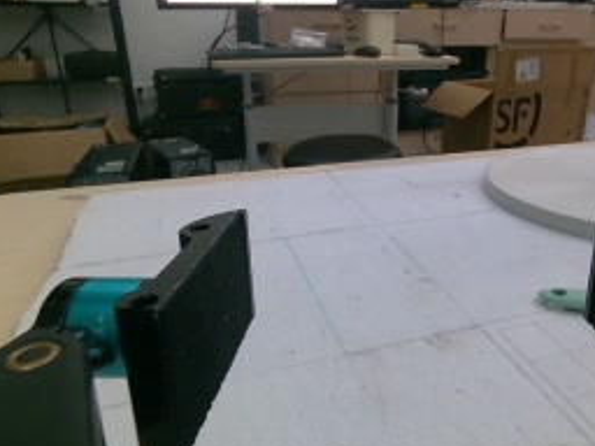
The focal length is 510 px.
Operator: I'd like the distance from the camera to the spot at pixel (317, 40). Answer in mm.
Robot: 1919 millimeters, roughly.
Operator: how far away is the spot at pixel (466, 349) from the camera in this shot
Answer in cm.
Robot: The spot at pixel (466, 349) sits about 21.1 centimeters away.
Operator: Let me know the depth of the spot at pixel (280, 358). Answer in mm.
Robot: The camera is 216 millimeters from the spot at pixel (280, 358).
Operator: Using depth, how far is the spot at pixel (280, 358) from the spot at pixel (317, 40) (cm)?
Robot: Around 186.3 centimeters, point to point.
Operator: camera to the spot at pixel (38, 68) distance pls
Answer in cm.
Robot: Looks like 277.7 centimeters.
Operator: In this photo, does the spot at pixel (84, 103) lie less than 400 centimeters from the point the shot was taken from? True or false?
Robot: True.
